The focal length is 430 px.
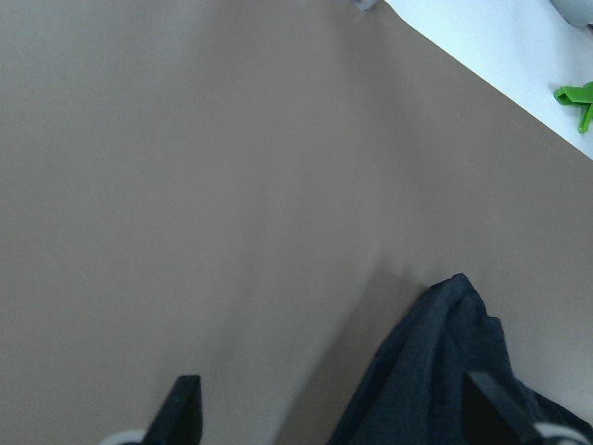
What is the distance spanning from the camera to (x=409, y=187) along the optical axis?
1.261 ft

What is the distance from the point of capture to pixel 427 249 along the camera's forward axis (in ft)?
1.209

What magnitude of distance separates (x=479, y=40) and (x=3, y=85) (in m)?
0.681

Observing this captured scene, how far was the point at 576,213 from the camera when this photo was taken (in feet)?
1.732

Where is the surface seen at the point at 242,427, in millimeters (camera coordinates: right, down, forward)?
(-29, 109, 231)

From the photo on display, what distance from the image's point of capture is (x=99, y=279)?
0.222 metres

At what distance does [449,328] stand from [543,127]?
327mm

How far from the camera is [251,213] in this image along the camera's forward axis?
287 mm

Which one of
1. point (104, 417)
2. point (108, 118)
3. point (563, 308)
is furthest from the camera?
point (563, 308)

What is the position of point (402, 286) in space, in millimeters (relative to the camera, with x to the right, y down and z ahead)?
(83, 49, 339)

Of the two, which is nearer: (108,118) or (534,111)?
(108,118)

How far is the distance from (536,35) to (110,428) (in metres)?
0.927

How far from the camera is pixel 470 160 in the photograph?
447 millimetres

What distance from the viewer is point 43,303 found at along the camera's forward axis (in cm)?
20.4

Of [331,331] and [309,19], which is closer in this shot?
[331,331]

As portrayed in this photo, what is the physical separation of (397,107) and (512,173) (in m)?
0.168

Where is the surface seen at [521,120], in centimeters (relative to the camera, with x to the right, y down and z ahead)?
(26.7, -12.4, 51.3)

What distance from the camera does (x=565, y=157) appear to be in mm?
545

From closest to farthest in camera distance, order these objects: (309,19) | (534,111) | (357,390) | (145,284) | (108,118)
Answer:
(145,284)
(108,118)
(357,390)
(309,19)
(534,111)

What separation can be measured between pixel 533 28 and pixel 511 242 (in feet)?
1.922

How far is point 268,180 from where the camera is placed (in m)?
0.304

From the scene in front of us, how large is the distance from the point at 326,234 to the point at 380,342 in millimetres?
87

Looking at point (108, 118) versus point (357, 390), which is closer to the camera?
point (108, 118)
